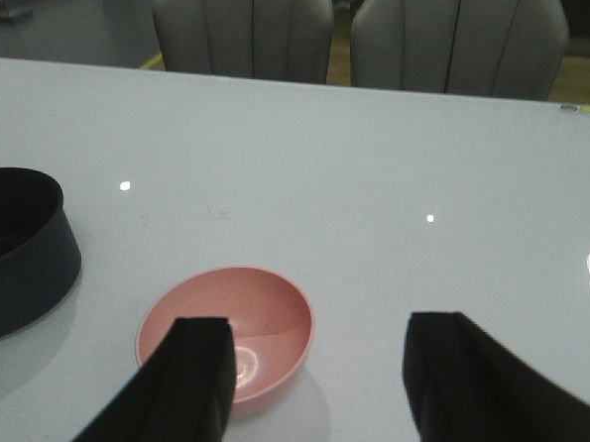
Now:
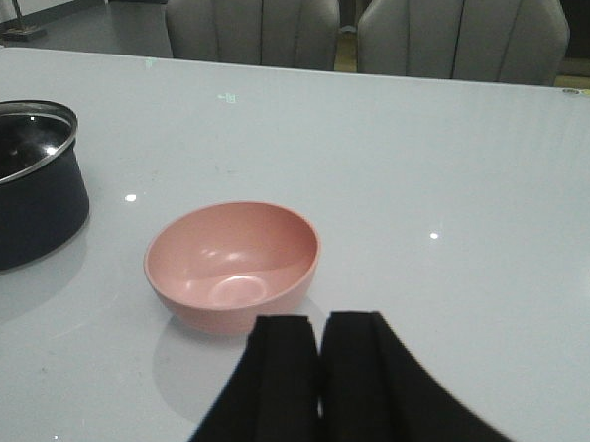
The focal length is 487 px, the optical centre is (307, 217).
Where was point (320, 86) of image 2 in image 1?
[313, 103]
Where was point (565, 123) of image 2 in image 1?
[562, 146]
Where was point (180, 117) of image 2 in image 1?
[171, 144]
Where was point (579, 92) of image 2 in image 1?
[578, 108]
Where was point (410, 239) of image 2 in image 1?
[405, 292]
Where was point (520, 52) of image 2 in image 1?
[517, 53]
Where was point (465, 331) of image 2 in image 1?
hidden
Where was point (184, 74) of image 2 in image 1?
[174, 90]
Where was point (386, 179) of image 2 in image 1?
[380, 218]
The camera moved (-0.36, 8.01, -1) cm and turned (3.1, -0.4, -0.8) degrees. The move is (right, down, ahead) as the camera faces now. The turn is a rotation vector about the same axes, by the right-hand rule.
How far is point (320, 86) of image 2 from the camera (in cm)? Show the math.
Match in image 1: (313, 103)
Lens distortion: small
With the camera's turn undone = (313, 103) rotated by (-3.1, 0.4, 0.8) degrees = (318, 131)
Shift in y = 131 - 86 = 45 px
Pixels from centre = 131 - 217 = -86 px
Depth = (focal length × move down - pixels from centre × move ahead) / shift = (487 × 8.01 - (-86) × (-1)) / 45 = (3900.87 - 86) / 45 = 3814.87 / 45 = 84.8 cm
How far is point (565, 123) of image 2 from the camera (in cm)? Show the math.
Match in image 1: (562, 146)
Lens distortion: small
With the camera's turn undone = (562, 146) rotated by (-3.1, 0.4, 0.8) degrees = (566, 176)
Shift in y = 176 - 123 = 53 px
Pixels from centre = 176 - 217 = -41 px
Depth = (focal length × move down - pixels from centre × move ahead) / shift = (487 × 8.01 - (-41) × (-1)) / 53 = (3900.87 - 41) / 53 = 3859.87 / 53 = 72.8 cm
